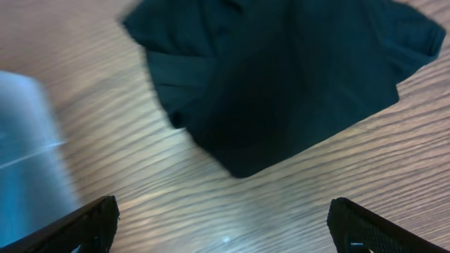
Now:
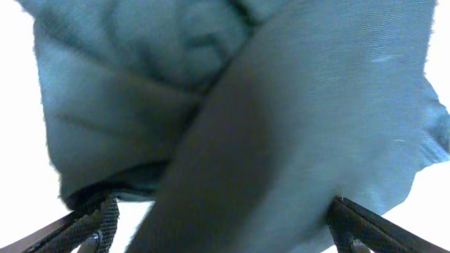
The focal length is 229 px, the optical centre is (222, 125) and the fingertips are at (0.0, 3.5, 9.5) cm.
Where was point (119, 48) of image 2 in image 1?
[178, 46]
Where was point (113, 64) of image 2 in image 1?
[173, 53]
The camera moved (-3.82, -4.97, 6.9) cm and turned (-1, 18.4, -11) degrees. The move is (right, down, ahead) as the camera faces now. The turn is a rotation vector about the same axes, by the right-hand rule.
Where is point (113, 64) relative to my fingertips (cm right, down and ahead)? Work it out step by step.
Match in image 1: (173, 53)
Lens distortion: small
Without the rotation = (173, 53) rotated by (1, -18.4, 11) degrees = (105, 23)
Shift in y = 23 − 64 = -41 px
Pixels from centre = 23 − 125 = -102 px
Depth = (focal length × move down − pixels from centre × move ahead) ÷ shift = (229 × (-4.97) − (-102) × 6.9) ÷ (-41) = (-1138.13 − (-703.8)) ÷ (-41) = -434.33 ÷ (-41) = 10.6 cm
Right of the camera = (x − centre x) × depth ÷ focal length = (113 − 222) × 10.6 ÷ 229 = -5.0 cm
Down from the camera = (y − centre y) × depth ÷ focal length = (64 − 125) × 10.6 ÷ 229 = -2.8 cm
From the fingertips = (right, down, depth) − fingertips = (-5.0, -2.8, 10.6) − (0.0, 3.5, 9.5) = (-5.0, -6.3, 1.1) cm
Would closing now pinch that exact spot? no
